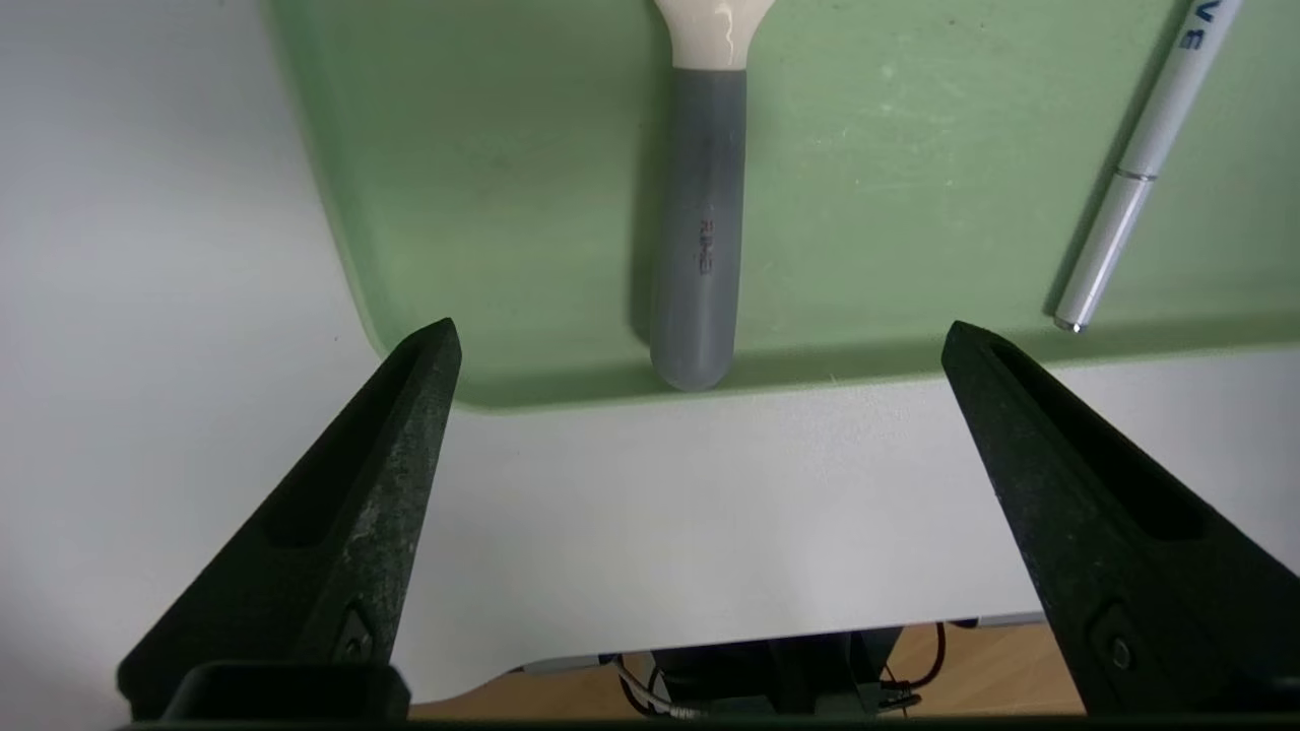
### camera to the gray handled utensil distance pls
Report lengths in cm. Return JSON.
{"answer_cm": 16.5}

